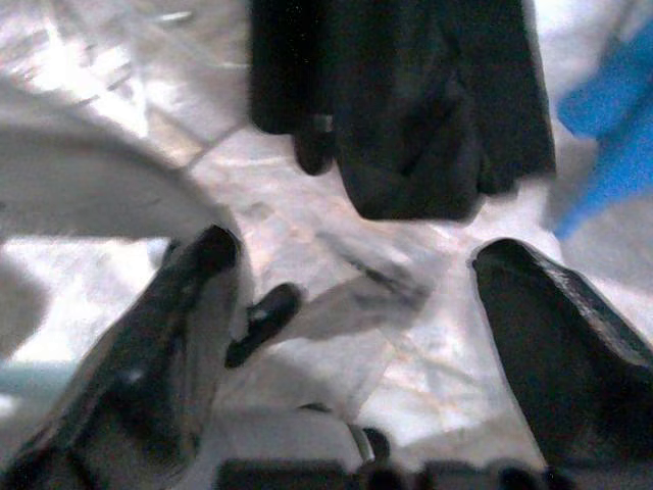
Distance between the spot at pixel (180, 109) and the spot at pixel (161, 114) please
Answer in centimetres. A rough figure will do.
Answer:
4 centimetres.
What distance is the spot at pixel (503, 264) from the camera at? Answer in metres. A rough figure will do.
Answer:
0.09 metres.
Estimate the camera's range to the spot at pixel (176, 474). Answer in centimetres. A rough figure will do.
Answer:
7 centimetres.
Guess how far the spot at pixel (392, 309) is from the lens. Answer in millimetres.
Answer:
717 millimetres.
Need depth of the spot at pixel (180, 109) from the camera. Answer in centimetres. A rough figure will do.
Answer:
86 centimetres.
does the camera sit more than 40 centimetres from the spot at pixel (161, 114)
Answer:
Yes.
